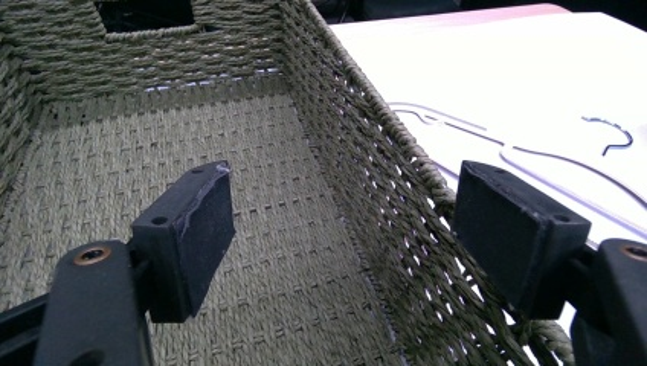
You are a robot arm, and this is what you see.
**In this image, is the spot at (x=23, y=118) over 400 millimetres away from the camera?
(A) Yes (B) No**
B

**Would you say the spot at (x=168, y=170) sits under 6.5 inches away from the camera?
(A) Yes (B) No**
B

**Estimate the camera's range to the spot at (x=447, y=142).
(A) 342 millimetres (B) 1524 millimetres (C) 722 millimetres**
A

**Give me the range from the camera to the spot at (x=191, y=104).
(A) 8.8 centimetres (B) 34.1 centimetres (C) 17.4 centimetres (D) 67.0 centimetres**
B

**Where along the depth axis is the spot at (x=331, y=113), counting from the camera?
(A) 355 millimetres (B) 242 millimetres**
B

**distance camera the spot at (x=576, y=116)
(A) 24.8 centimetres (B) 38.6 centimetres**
B

